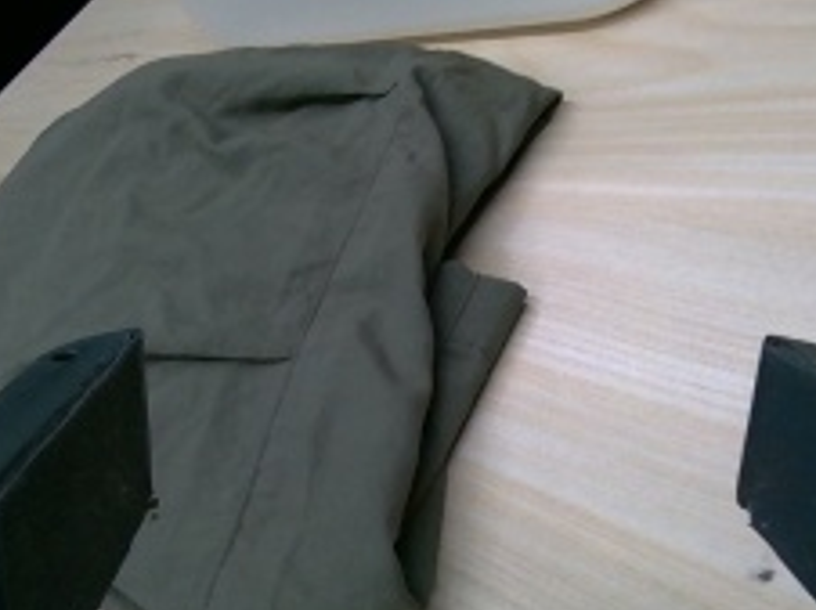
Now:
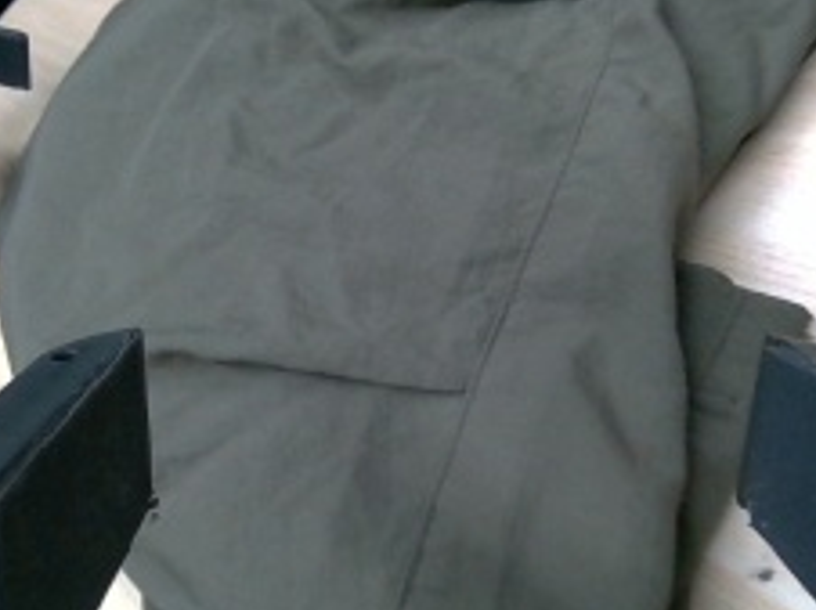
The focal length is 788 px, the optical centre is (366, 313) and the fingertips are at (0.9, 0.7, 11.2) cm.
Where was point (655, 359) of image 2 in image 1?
[411, 317]
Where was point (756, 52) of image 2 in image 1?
[494, 127]
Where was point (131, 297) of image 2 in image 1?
[48, 330]
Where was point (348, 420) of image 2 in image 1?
[208, 387]
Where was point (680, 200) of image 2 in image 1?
[431, 217]
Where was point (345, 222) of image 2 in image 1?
[210, 255]
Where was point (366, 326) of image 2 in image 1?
[222, 322]
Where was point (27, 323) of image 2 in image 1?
out of view
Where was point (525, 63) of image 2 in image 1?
[340, 141]
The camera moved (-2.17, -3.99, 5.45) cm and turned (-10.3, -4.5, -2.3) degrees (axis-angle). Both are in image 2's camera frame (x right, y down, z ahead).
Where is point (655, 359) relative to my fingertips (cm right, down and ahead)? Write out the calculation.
Same point in image 1: (411, 317)
Lens distortion: small
With the camera's turn undone = (411, 317) rotated by (10.3, 4.5, 2.3) degrees = (478, 176)
Shift in y = 176 - 359 = -183 px
Pixels from centre = 176 - 313 = -137 px
Depth = (focal length * move down - pixels from centre * move ahead) / shift = (788 * (-3.99) - (-137) * 5.45) / (-183) = (-3144.12 - (-746.65)) / (-183) = -2397.47 / (-183) = 13.1 cm
Right of the camera = (x - centre x) * depth / focal length = (655 - 366) * 13.1 / 788 = 4.8 cm
Down from the camera = (y - centre y) * depth / focal length = (359 - 313) * 13.1 / 788 = 0.8 cm
From the fingertips = (right, down, depth) - fingertips = (4.8, 0.8, 13.1) - (0.9, 0.7, 11.2) = (3.9, 0.1, 1.9) cm
Between the fingers? no
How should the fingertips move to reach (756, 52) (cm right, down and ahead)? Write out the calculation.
Same point in image 1: (494, 127)
Lens distortion: small
With the camera's turn undone = (494, 127) rotated by (10.3, 4.5, 2.3) degrees = (580, -29)
Shift in x = 580 - 756 = -176 px
Pixels from centre = 580 - 366 = 214 px
Depth = (focal length * move right - pixels from centre * move ahead) / shift = (788 * (-2.17) - 214 * 5.45) / (-176) = (-1709.96 - 1166.3) / (-176) = -2876.26 / (-176) = 16.3 cm
Right of the camera = (x - centre x) * depth / focal length = (756 - 366) * 16.3 / 788 = 8.1 cm
Down from the camera = (y - centre y) * depth / focal length = (52 - 313) * 16.3 / 788 = -5.4 cm
From the fingertips = (right, down, depth) - fingertips = (8.1, -5.4, 16.3) - (0.9, 0.7, 11.2) = (7.2, -6.1, 5.1) cm
Between the fingers? no
